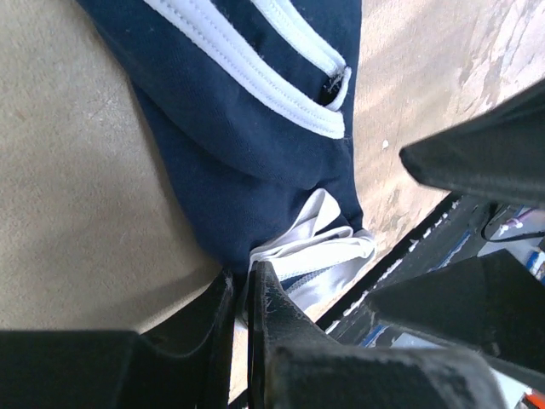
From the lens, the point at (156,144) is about 107mm away.
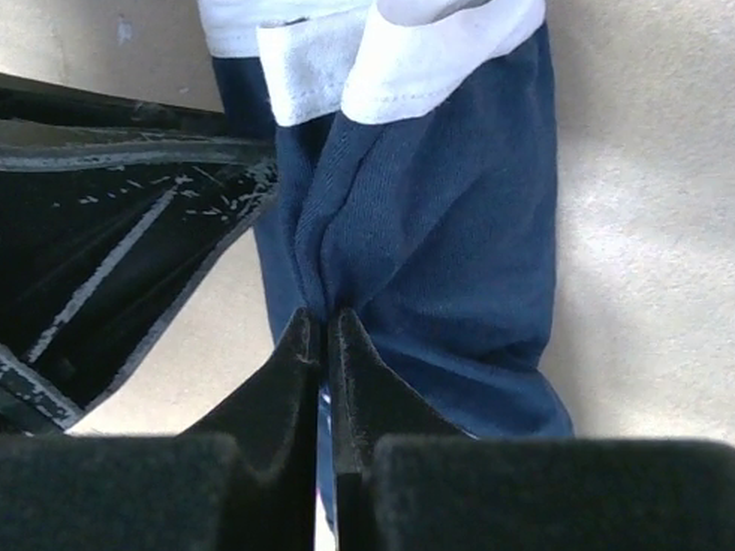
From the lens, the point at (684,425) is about 201mm away.
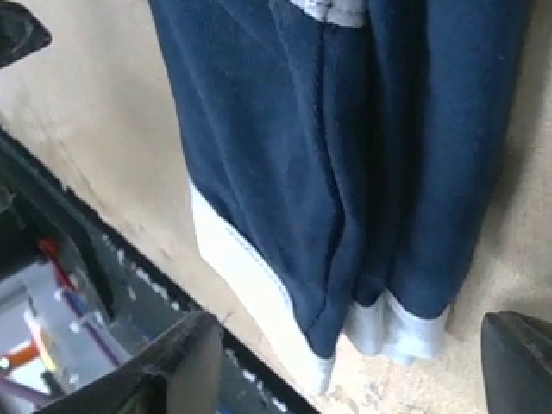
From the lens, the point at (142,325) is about 429mm away.
